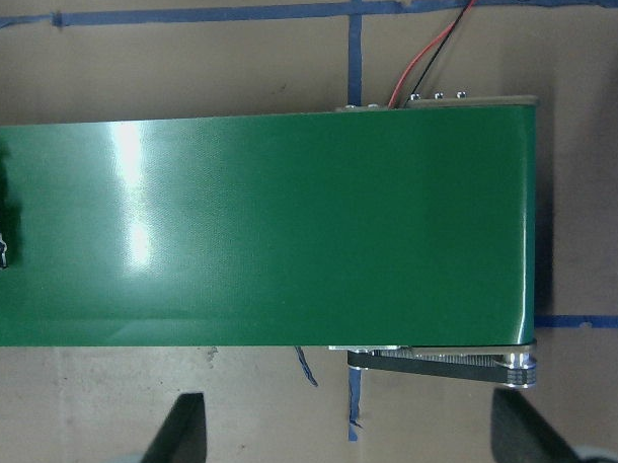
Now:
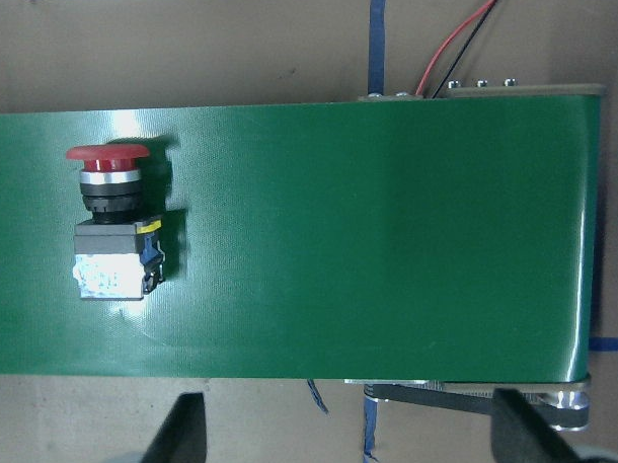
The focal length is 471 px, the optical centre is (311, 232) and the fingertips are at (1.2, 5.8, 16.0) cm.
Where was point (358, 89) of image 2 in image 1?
[339, 101]
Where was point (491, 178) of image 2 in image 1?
[449, 176]
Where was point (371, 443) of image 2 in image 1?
[356, 412]
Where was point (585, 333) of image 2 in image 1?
[529, 304]
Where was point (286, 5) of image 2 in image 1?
[277, 31]
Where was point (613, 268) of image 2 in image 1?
[562, 255]
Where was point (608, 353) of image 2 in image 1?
[560, 328]
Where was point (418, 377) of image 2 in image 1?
[392, 343]
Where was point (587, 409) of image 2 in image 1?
[534, 369]
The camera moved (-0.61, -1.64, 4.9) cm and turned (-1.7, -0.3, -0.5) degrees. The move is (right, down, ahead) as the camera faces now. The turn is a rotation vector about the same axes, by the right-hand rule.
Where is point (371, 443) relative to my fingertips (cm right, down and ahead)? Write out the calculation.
Same point in image 1: (356, 412)
Lens distortion: small
Corrected for the turn = (356, 412) rotated by (1.7, 0.3, 0.5) degrees = (356, 397)
Shift in y = 397 − 443 = -46 px
Pixels from centre = 397 − 232 = 165 px
Depth = (focal length × move down − pixels from centre × move ahead) / shift = (471 × (-1.64) − 165 × 4.9) / (-46) = (-772.44 − 808.5) / (-46) = -1580.94 / (-46) = 34.4 cm
Right of the camera = (x − centre x) × depth / focal length = (371 − 311) × 34.4 / 471 = 4.4 cm
Down from the camera = (y − centre y) × depth / focal length = (443 − 232) × 34.4 / 471 = 15.4 cm
From the fingertips = (right, down, depth) − fingertips = (4.4, 15.4, 34.4) − (1.2, 5.8, 16.0) = (3.2, 9.6, 18.4) cm
Would the fingertips close on that exact spot? no
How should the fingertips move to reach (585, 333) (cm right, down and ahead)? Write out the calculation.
Same point in image 1: (529, 304)
Lens distortion: small
Corrected for the turn = (529, 304) rotated by (1.7, 0.3, 0.5) degrees = (531, 292)
Shift in x = 531 − 585 = -54 px
Pixels from centre = 531 − 311 = 220 px
Depth = (focal length × move right − pixels from centre × move ahead) / shift = (471 × (-0.61) − 220 × 4.9) / (-54) = (-287.31 − 1078) / (-54) = -1365.31 / (-54) = 25.3 cm
Right of the camera = (x − centre x) × depth / focal length = (585 − 311) × 25.3 / 471 = 14.7 cm
Down from the camera = (y − centre y) × depth / focal length = (333 − 232) × 25.3 / 471 = 5.4 cm
From the fingertips = (right, down, depth) − fingertips = (14.7, 5.4, 25.3) − (1.2, 5.8, 16.0) = (13.5, -0.4, 9.3) cm
Would the fingertips close on that exact spot? no
